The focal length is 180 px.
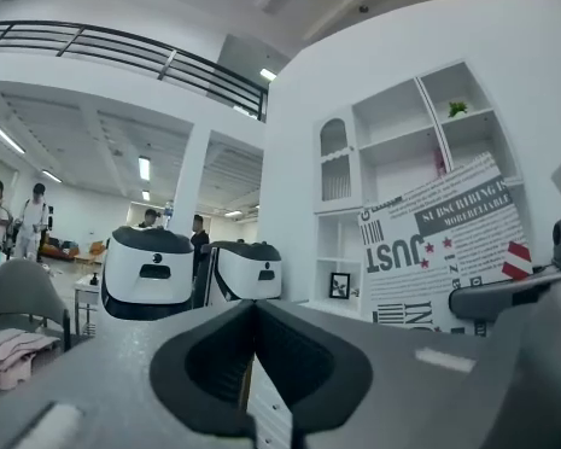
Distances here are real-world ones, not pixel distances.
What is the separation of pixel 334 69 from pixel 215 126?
1.441m

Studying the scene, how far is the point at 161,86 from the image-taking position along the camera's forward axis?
1438mm

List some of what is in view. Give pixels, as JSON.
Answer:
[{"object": "book", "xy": [443, 244]}]

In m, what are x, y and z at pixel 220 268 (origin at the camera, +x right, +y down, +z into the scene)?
(-0.441, 0.335, 1.292)

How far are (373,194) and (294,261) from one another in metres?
0.838

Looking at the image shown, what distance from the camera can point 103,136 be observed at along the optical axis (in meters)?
1.863

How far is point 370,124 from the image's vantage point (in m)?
1.079

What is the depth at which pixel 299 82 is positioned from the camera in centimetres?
186.1

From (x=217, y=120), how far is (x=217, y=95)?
66.5 cm

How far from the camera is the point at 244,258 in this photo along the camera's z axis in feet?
4.112

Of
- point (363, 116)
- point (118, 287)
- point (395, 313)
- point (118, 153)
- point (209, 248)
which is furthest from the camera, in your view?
point (118, 153)

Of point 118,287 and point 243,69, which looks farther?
point 243,69

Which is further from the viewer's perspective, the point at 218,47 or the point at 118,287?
the point at 218,47

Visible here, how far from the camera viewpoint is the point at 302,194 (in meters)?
1.609

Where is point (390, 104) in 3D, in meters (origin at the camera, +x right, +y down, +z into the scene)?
(0.667, -0.679, 0.886)

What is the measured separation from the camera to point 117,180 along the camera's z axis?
3.564 meters

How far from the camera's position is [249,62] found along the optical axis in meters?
2.974

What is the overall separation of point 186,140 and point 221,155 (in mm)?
609
